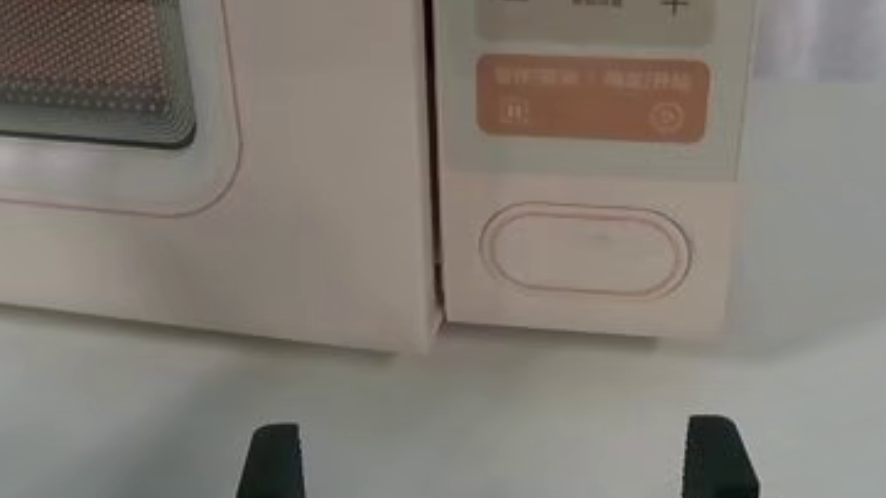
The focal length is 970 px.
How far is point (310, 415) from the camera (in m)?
0.272
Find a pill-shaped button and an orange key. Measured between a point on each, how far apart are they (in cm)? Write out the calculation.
Pill-shaped button: at (585, 256), depth ≈ 26.9 cm
Orange key: at (595, 99), depth ≈ 24.8 cm
Difference in the image plane ≈ 4.3 cm
Depth difference = 26.9 − 24.8 = 2.1 cm
Distance = √(difference in the image plane² + depth difference²) = √(4.3² + 2.1²) = 4.8 cm
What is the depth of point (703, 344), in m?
0.297
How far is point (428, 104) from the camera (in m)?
0.263
